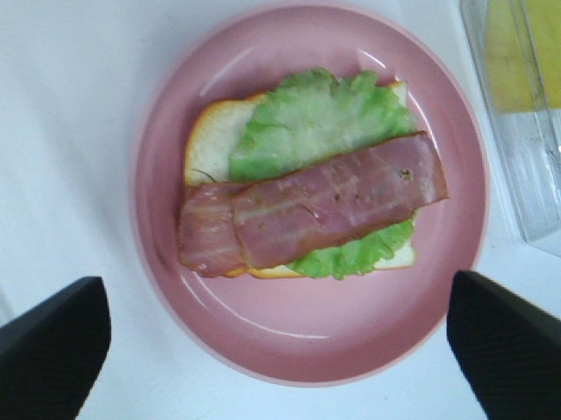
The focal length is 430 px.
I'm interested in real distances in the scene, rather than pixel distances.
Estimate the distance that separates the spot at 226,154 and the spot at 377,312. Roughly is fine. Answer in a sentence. The 3D distance between the spot at 226,154 and the spot at 377,312 comes to 0.14 metres.
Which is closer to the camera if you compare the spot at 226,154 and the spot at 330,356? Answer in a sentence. The nearer to the camera, of the spot at 226,154 and the spot at 330,356, is the spot at 226,154.
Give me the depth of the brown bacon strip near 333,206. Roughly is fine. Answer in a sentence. The brown bacon strip near 333,206 has a depth from the camera of 0.24 metres.
